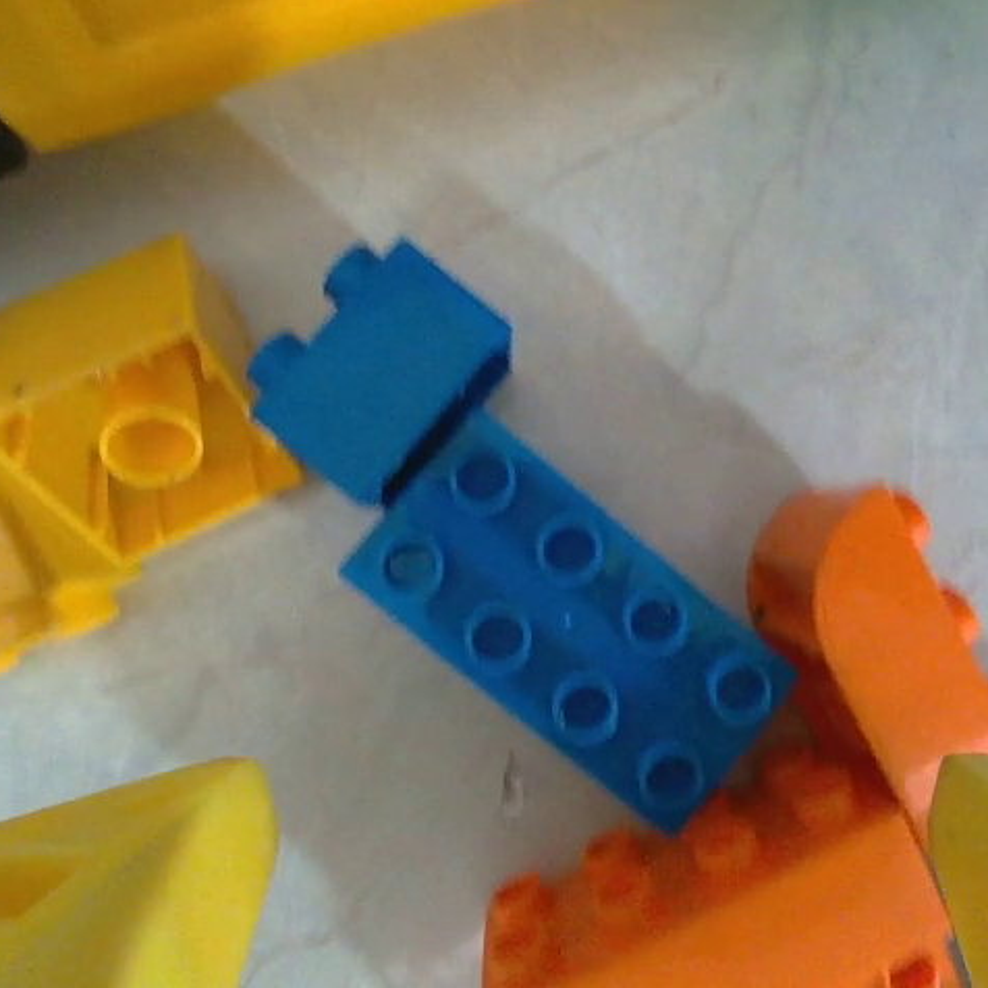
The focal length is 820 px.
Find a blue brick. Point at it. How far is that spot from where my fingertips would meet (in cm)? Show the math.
Where the fingertips would meet: pixel (601, 800), depth ≈ 9.3 cm
Blue brick: pixel (507, 571), depth ≈ 11.8 cm
Forward = object depth - fingertip depth = 11.8 - 9.3 = 2.5 cm
Right of the fingertips ≈ -1.3 cm
Down from the fingertips ≈ -2.4 cm
Straight-line distance = sqrt(forward^2 + right^2 + down^2) = sqrt(2.5^2 + (-1.3)^2 + (-2.4)^2) = 3.7 cm
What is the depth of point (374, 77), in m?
0.14
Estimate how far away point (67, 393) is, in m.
0.11
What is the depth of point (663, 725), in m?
0.12
